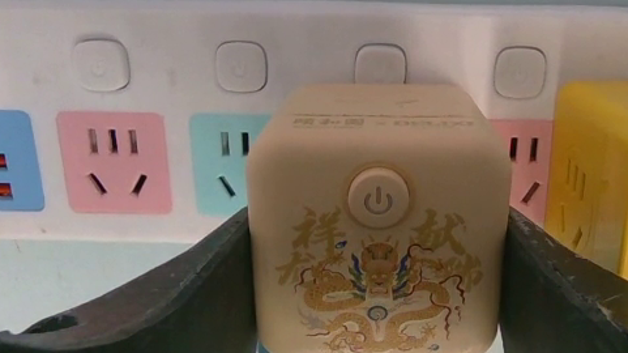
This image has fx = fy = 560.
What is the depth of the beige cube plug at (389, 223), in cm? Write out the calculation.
Real size ≈ 5.4 cm
Edges: (250, 223), (505, 223)
Size in the image = 505 − 250 = 255 px
Depth = focal length × real size / size in the image = 560 × 5.4 / 255 = 11.9 cm
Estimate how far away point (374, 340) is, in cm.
12.7
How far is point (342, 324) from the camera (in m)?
0.125
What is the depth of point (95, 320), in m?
0.075
